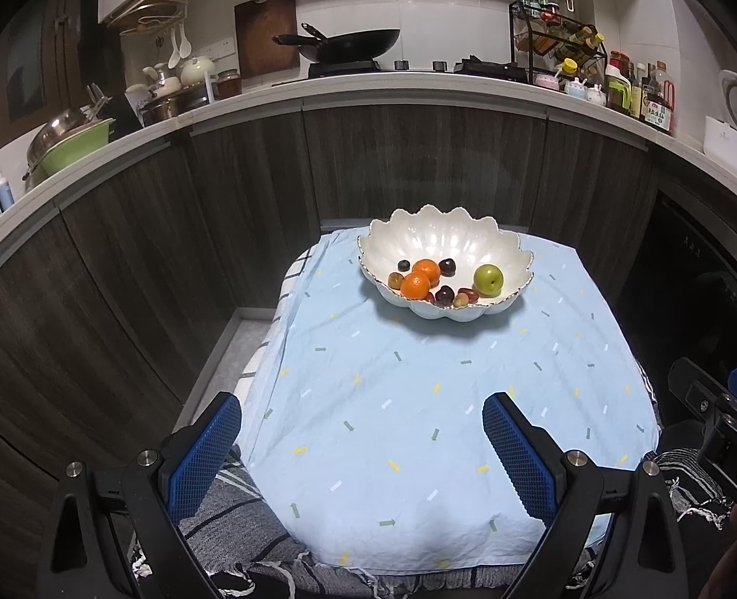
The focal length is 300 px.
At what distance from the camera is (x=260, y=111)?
0.613 metres

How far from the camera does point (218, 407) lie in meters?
0.087

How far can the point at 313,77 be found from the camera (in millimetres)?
716

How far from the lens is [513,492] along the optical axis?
232 millimetres

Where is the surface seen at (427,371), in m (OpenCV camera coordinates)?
(0.074, 0.089, 0.364)

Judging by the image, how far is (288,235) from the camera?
85.7 centimetres

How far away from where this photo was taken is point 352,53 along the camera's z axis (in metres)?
0.672

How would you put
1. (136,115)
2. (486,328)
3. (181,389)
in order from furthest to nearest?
(136,115) > (181,389) > (486,328)

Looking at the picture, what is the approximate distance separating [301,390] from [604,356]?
0.428 metres

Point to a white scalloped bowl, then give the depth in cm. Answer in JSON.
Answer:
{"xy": [443, 237], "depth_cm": 55.7}

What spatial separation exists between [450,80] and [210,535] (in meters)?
0.806

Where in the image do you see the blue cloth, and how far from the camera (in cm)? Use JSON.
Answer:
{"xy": [414, 394], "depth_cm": 34.0}

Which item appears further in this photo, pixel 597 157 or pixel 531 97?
pixel 597 157

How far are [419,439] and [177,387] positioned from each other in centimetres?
76.2

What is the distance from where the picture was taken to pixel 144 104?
838mm

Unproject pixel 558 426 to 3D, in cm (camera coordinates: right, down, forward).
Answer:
(22.4, 14.6, 28.1)

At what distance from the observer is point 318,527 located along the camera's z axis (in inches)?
8.83

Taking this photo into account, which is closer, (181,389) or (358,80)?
(358,80)

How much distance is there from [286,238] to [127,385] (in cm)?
60.5
